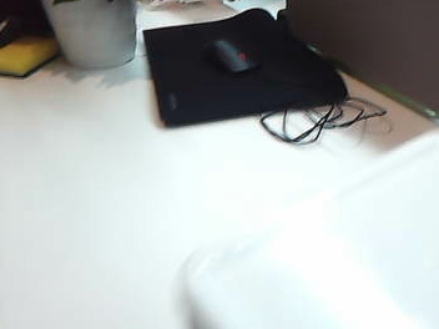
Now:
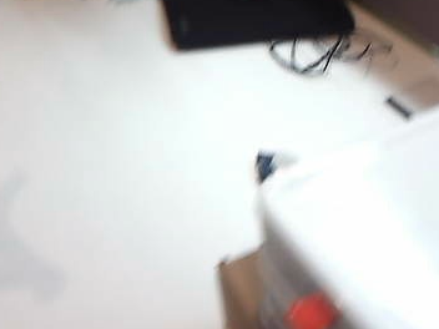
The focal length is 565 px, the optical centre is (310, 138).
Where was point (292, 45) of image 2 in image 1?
[283, 117]
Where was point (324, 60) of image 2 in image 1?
[316, 130]
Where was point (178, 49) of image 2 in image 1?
[167, 126]
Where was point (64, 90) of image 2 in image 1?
[45, 171]
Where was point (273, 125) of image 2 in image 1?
[261, 196]
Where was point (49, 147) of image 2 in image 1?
[22, 230]
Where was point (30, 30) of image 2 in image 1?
[17, 114]
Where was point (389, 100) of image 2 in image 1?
hidden
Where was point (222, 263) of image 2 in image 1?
out of view
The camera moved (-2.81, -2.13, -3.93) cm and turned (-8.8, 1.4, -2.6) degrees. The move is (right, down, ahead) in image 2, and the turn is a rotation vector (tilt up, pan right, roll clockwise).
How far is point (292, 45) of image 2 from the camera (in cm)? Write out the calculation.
Match in image 1: (283, 117)
Lens distortion: small
Without the rotation = (283, 117) rotated by (8.8, -1.4, 2.6) degrees = (272, 27)
Parallax in x = 272 - 292 = -20 px
Pixels from centre = 272 - 310 = -38 px
Depth = (focal length * move right - pixels from centre * move ahead) / parallax = (565 * (-2.81) - (-38) * (-3.93)) / (-20) = (-1587.65 - 149.34) / (-20) = -1736.99 / (-20) = 86.8 cm
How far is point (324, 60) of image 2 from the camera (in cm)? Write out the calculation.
Match in image 1: (316, 130)
Lens distortion: small
Without the rotation = (316, 130) rotated by (8.8, -1.4, 2.6) degrees = (305, 42)
Parallax in x = 305 - 324 = -19 px
Pixels from centre = 305 - 310 = -5 px
Depth = (focal length * move right - pixels from centre * move ahead) / parallax = (565 * (-2.81) - (-5) * (-3.93)) / (-19) = (-1587.65 - 19.65) / (-19) = -1607.3 / (-19) = 84.6 cm
